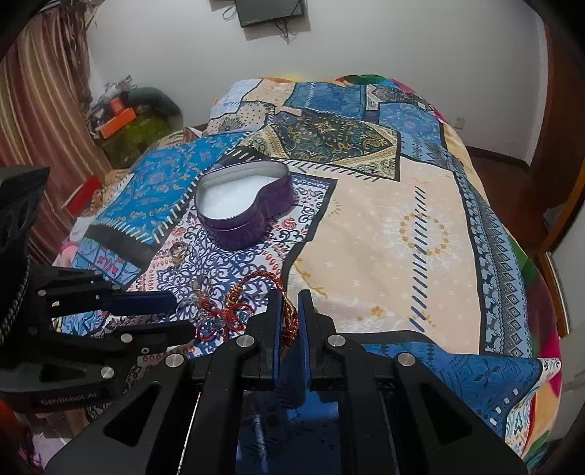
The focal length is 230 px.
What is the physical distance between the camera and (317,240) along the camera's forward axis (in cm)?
18.6

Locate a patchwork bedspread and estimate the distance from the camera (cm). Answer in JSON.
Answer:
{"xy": [384, 234], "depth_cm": 20.1}

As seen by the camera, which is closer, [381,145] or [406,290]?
[406,290]

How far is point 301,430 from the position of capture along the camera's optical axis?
0.265ft

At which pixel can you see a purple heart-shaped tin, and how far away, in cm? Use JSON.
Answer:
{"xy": [241, 230], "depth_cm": 18.1}

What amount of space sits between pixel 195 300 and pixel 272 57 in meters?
1.52

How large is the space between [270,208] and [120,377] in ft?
0.59

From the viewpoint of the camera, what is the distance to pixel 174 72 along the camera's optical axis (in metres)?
1.18

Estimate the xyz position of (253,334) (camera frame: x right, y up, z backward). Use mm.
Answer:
(-12, -37, -84)

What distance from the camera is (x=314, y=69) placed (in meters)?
1.11

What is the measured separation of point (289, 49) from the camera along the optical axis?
102.3cm

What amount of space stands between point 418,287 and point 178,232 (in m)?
0.25

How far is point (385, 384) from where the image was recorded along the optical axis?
0.06 meters

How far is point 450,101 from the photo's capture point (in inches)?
39.15

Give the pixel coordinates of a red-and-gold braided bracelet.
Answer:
[263,274]

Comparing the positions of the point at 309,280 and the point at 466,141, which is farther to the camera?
the point at 466,141

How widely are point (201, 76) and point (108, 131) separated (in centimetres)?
76.8

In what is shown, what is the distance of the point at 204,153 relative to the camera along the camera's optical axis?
35.4cm

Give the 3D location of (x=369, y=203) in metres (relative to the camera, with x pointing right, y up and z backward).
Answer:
(0.089, 0.040, -0.225)

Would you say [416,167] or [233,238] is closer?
[233,238]
